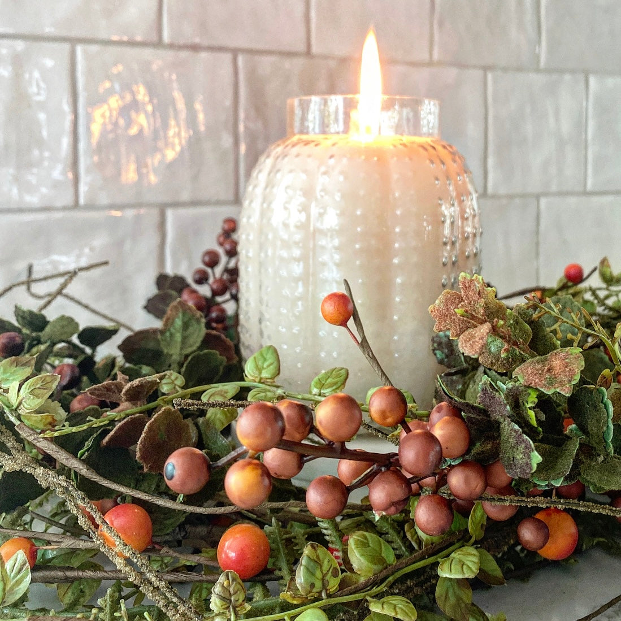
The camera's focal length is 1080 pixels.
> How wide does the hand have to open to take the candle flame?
approx. 0.011 meters
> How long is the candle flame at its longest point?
approx. 0.057 meters
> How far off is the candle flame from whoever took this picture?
approx. 0.548 meters
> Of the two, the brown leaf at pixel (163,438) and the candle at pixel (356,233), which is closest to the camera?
the brown leaf
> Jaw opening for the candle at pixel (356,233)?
approx. 0.117 meters
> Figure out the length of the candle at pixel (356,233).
approx. 0.172 meters
